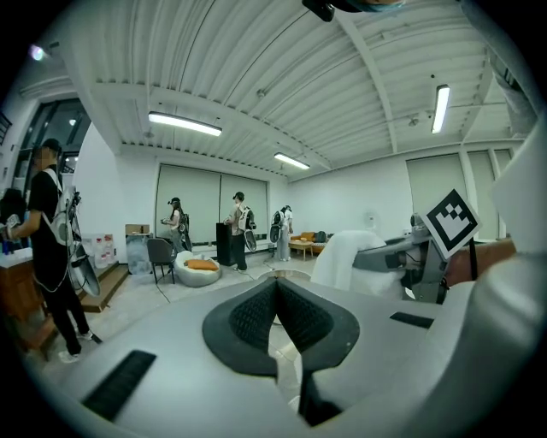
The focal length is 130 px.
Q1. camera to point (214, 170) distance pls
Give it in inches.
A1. 139.1 in

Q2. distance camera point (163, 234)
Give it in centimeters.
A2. 271.3 cm

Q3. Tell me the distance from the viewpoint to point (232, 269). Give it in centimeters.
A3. 277.4 cm

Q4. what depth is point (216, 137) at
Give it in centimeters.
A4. 248.1 cm

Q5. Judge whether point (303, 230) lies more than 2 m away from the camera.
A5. yes

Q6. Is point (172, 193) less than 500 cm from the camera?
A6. yes

